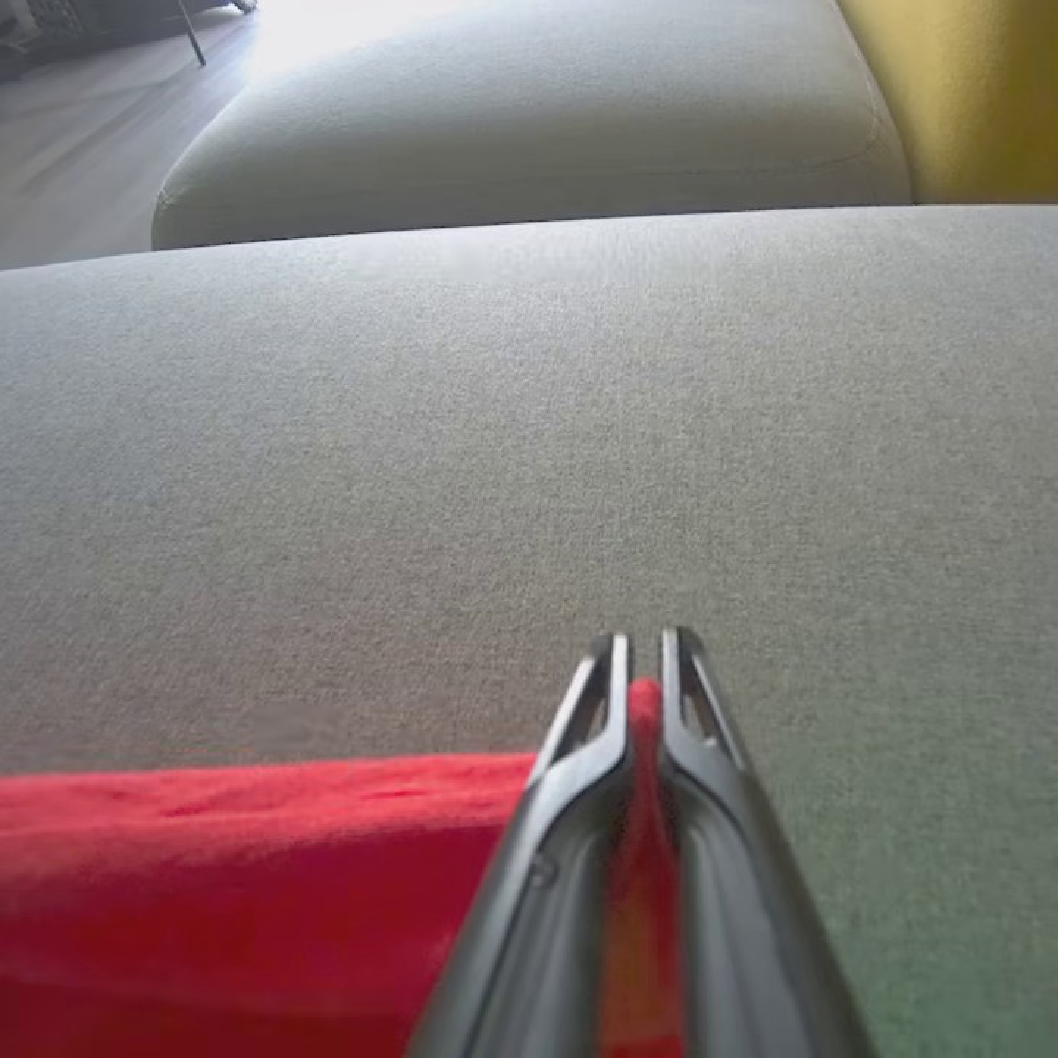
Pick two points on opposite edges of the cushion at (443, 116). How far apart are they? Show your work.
Physical size ≈ 50.7 cm
Endpoints: (204, 131), (877, 90)
Apparent size = √((877 − 204)² + (131 − 90)²) = 674 px
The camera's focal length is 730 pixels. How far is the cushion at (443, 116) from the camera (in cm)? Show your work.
Depth = focal length × physical size / apparent size = 730 × 50.7 / 674 = 54.9 cm
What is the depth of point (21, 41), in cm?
208.0
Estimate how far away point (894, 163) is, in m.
0.488
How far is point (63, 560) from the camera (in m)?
0.207
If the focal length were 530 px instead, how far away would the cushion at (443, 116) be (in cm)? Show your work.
Depth = focal length × physical size / apparent size = 530 × 50.7 / 674 = 39.9 cm
